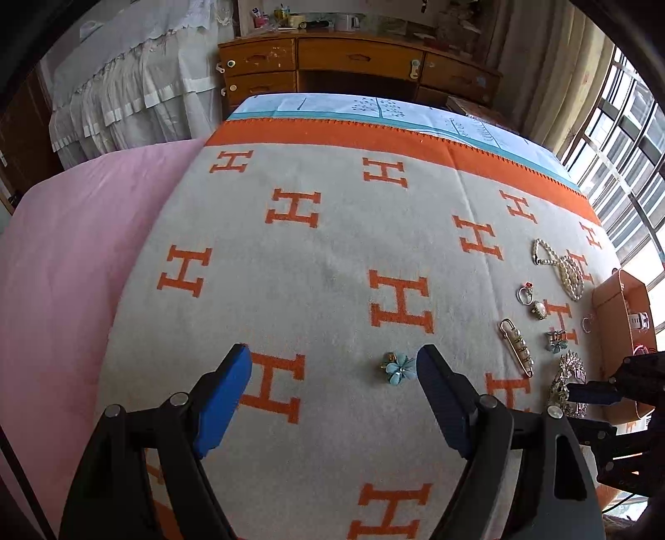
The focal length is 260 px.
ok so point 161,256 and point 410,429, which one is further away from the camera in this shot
point 161,256
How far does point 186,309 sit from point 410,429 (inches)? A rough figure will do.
7 inches
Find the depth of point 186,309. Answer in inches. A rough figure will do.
7 inches
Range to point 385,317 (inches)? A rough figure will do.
7 inches
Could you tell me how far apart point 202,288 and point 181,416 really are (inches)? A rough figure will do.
5 inches
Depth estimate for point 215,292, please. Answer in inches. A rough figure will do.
7 inches
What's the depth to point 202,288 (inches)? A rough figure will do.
7 inches
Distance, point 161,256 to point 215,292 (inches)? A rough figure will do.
3 inches
